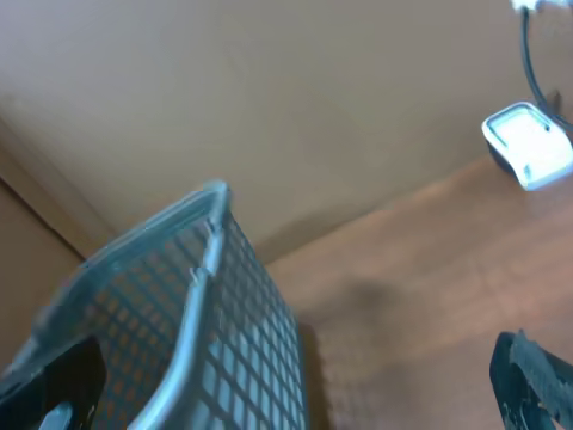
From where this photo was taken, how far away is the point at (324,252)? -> roughly 806 millimeters
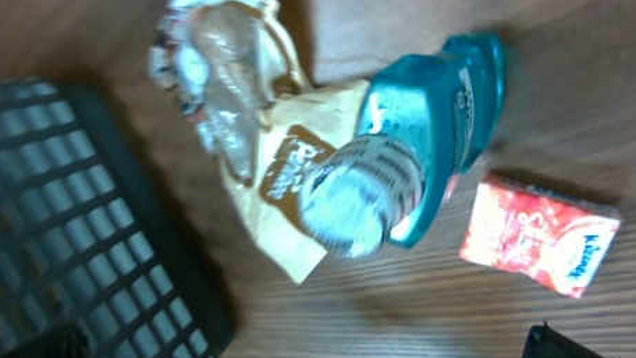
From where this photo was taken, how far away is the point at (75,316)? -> roughly 340 millimeters
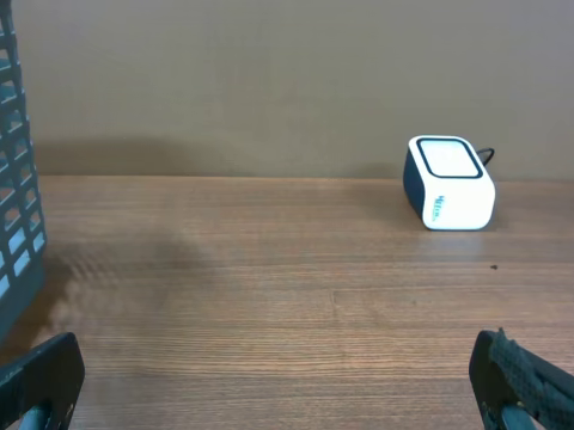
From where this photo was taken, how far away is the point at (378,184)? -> roughly 619 millimeters
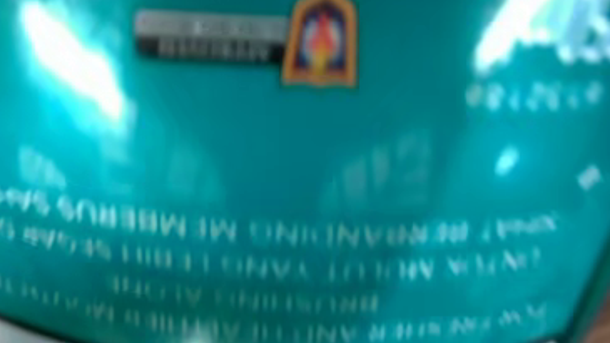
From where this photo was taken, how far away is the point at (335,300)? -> roughly 44 millimeters
